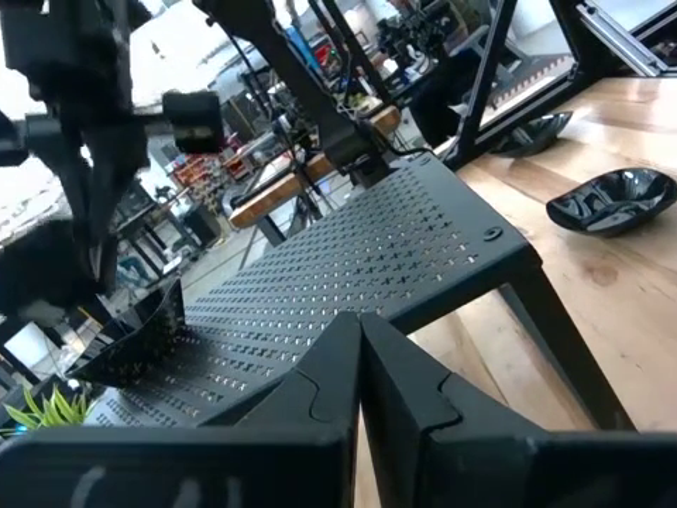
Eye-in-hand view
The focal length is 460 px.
How far should you strafe to line up with the small black plate at 628,195? I need it in cm. Answer in a sentence. -> Relative to the jaws, the side-to-side position of the small black plate at 628,195 is 24 centimetres to the right.
How far is the small black plate at 628,195 from where the picture was taken? I need it in cm. Answer in a sentence. -> The small black plate at 628,195 appears at a camera distance of 37 centimetres.
